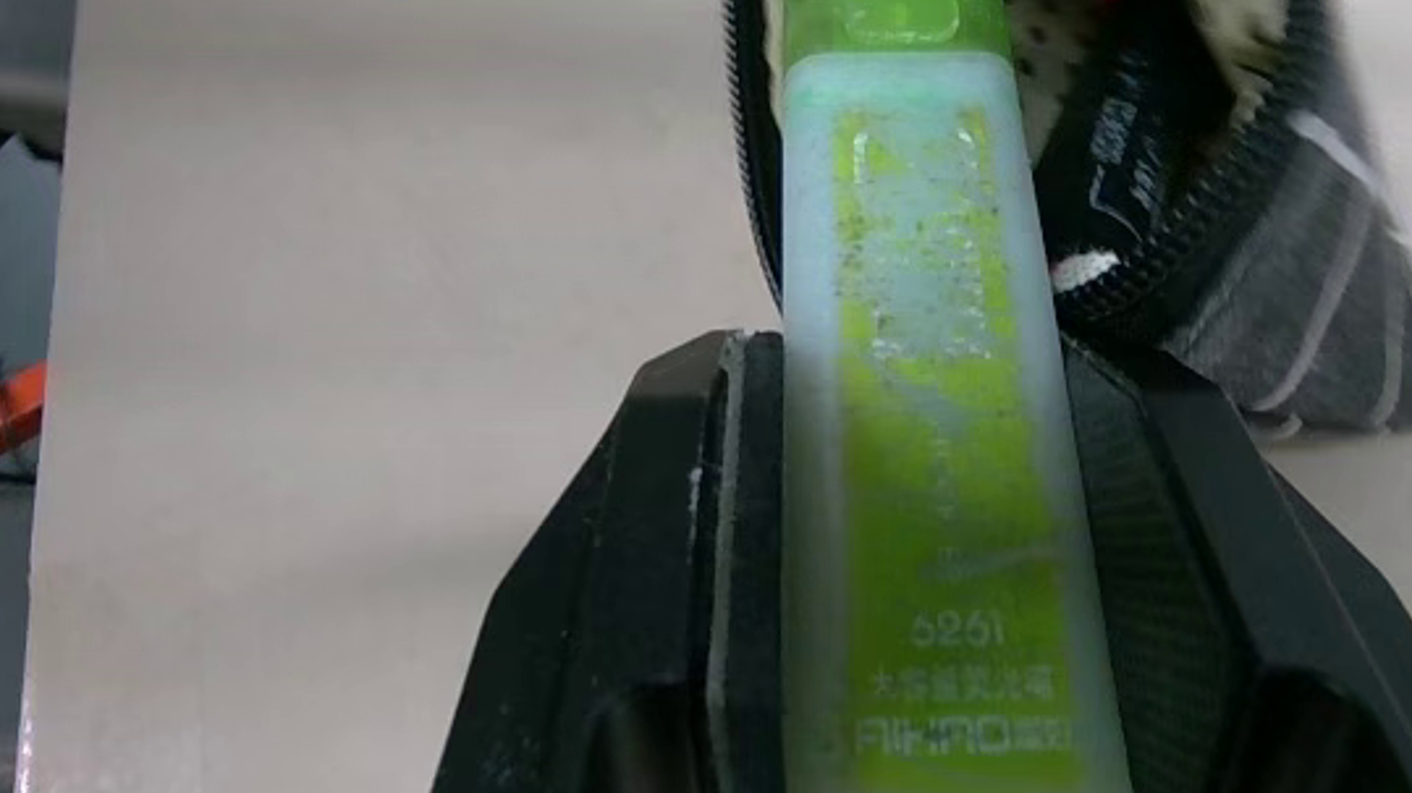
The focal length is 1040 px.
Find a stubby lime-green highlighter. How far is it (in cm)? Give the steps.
Position in the image: (933, 414)
Endpoints: (784, 367), (1062, 364)
Size in the image = √((1062 - 784)² + (367 - 364)²) = 278 px
Physical size ≈ 2.2 cm
Distance from the camera = focal length · physical size / size in the image = 1040 · 2.2 / 278 = 8.2 cm
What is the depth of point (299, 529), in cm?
17.4
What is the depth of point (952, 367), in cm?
8.1
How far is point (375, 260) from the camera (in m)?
0.194
